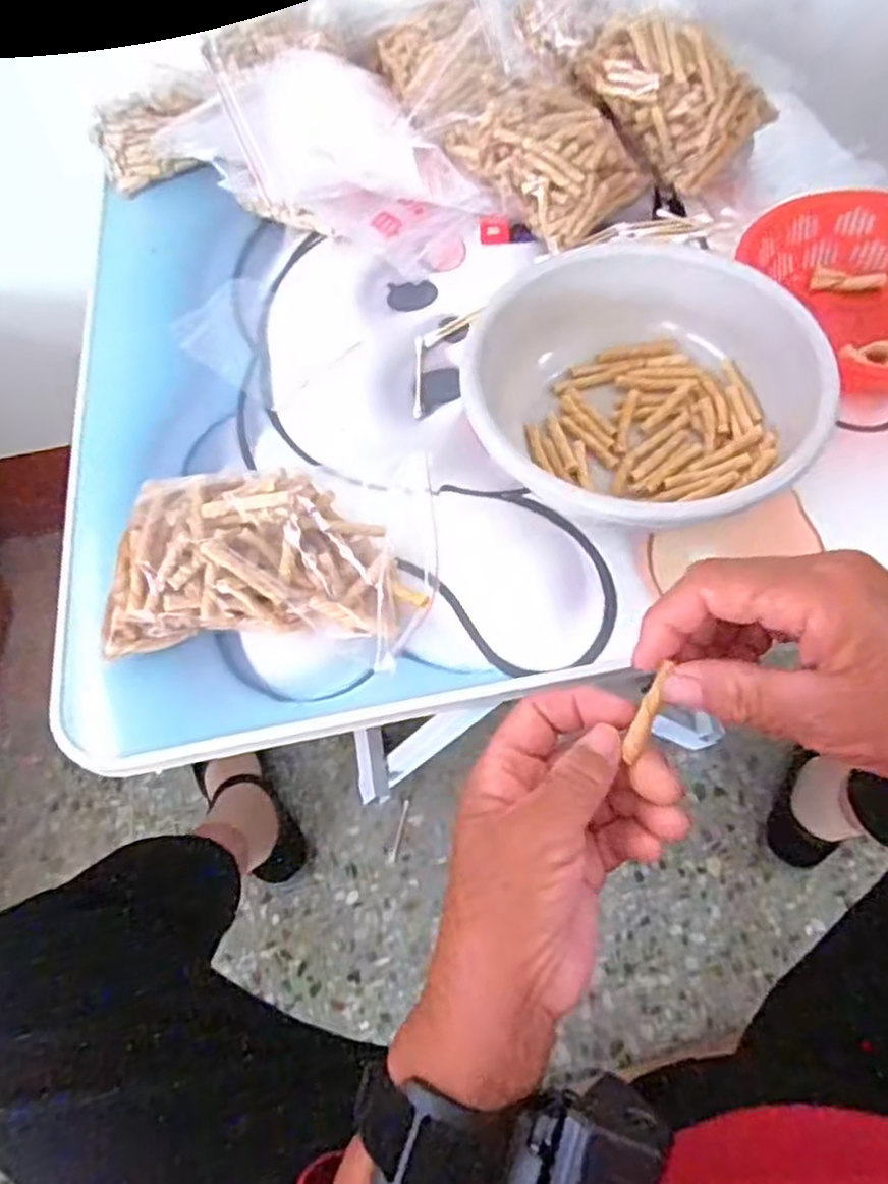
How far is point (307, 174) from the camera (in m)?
0.538
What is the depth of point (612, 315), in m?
0.402
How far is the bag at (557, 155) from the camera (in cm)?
55.0
